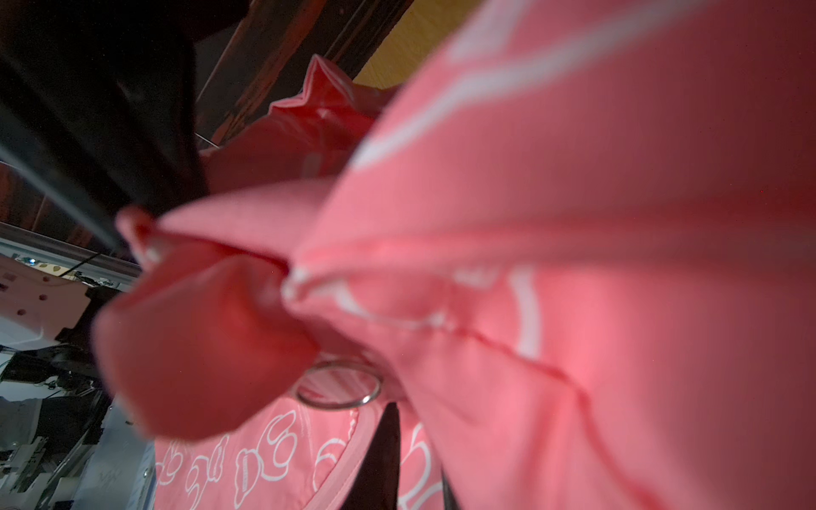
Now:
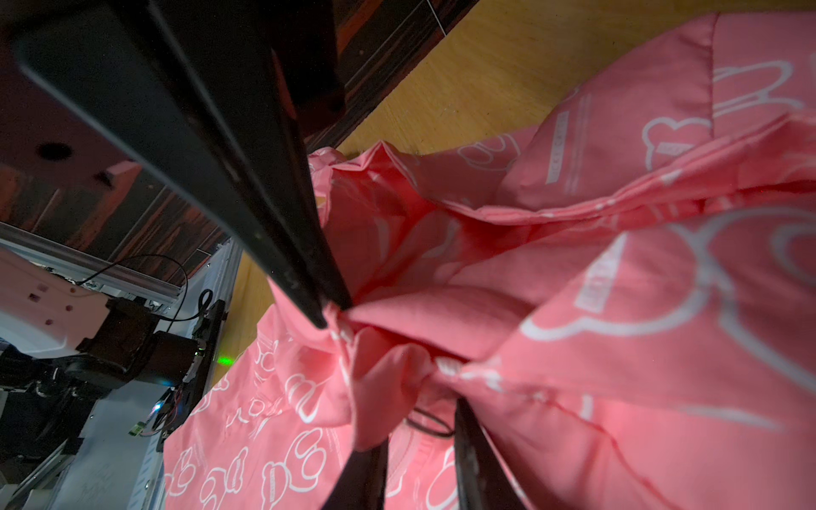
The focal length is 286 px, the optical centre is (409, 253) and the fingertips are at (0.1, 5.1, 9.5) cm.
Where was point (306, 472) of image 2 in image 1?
[277, 459]
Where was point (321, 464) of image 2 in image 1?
[292, 450]
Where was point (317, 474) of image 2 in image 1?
[288, 461]
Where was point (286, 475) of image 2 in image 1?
[258, 462]
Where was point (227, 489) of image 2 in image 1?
[208, 478]
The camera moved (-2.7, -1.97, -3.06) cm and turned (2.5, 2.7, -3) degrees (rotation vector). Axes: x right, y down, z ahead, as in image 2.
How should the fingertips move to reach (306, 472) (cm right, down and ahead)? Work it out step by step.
Match in image 1: (277, 459)
Lens distortion: small
With the camera's turn undone = (277, 459) rotated by (-2.5, -2.7, 3) degrees = (244, 476)
Shift in x = 244 - 306 = -62 px
Pixels from centre = 244 - 409 = -165 px
Depth = (focal length * move right - pixels from centre * move ahead) / shift = (286 * (-2.7) - (-165) * (-3.06)) / (-62) = (-772.2 - 504.9) / (-62) = -1277.1 / (-62) = 20.6 cm
Right of the camera ~ -7.4 cm
Down from the camera ~ 14.8 cm
From the fingertips = (right, down, depth) - fingertips = (-7.4, 14.8, 20.6) - (0.1, 5.1, 9.5) = (-7.5, 9.7, 11.1) cm
If I closed now, would that point be between the fingertips? no
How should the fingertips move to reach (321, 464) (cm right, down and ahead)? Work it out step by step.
Match in image 1: (292, 450)
Lens distortion: small
With the camera's turn undone = (292, 450) rotated by (-2.5, -2.7, 3) degrees = (261, 466)
Shift in x = 261 - 321 = -60 px
Pixels from centre = 261 - 409 = -148 px
Depth = (focal length * move right - pixels from centre * move ahead) / shift = (286 * (-2.7) - (-148) * (-3.06)) / (-60) = (-772.2 - 452.88) / (-60) = -1225.08 / (-60) = 20.4 cm
Right of the camera ~ -6.2 cm
Down from the camera ~ 14.1 cm
From the fingertips = (right, down, depth) - fingertips = (-6.2, 14.1, 20.4) - (0.1, 5.1, 9.5) = (-6.3, 9.0, 10.9) cm
If I closed now, would that point be between the fingertips? no
